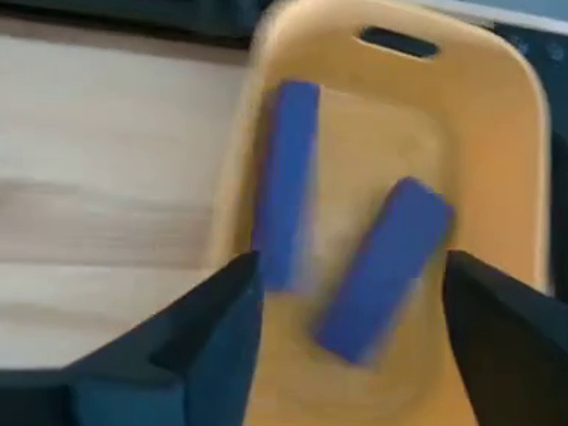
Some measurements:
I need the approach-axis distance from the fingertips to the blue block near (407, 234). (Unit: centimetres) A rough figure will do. around 9 centimetres
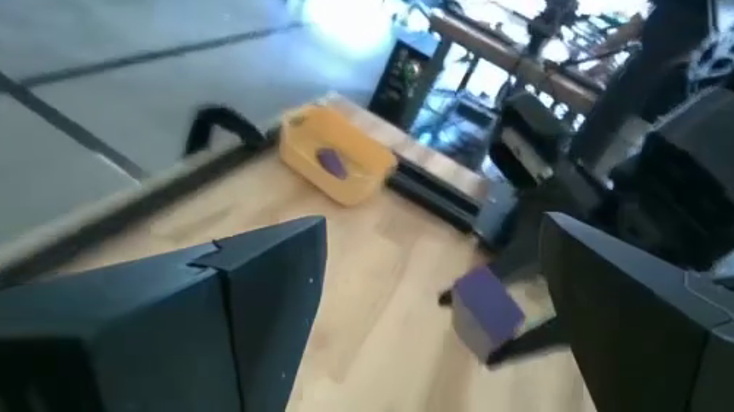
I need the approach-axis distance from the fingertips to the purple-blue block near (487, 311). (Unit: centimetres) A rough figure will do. around 7 centimetres
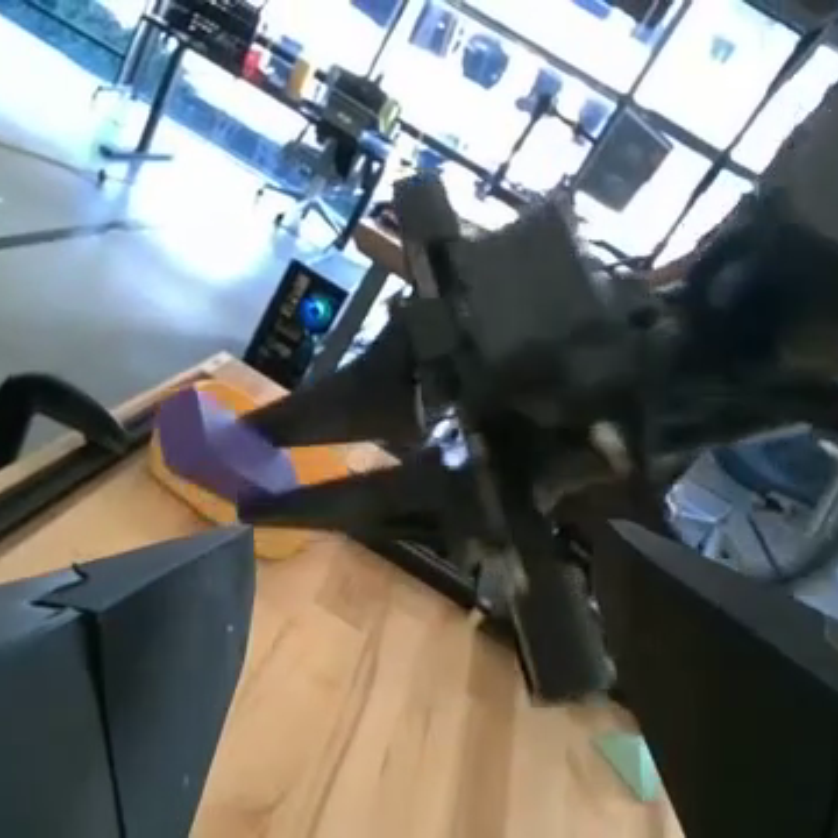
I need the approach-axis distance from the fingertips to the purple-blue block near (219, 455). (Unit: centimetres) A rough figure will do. around 13 centimetres
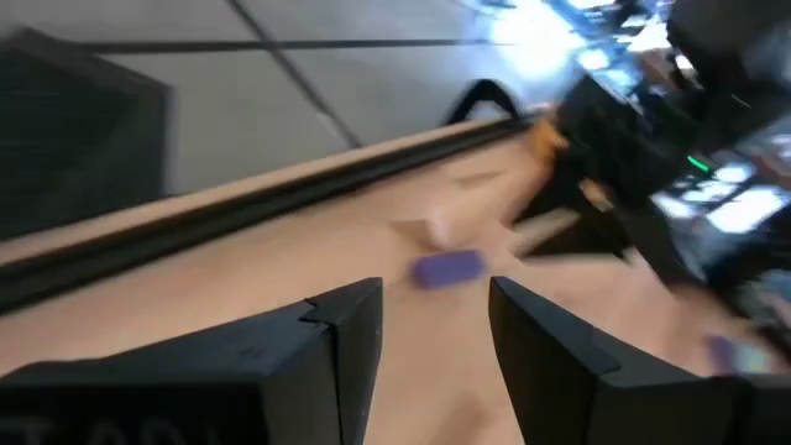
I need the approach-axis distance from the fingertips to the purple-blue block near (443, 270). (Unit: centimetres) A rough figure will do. around 23 centimetres
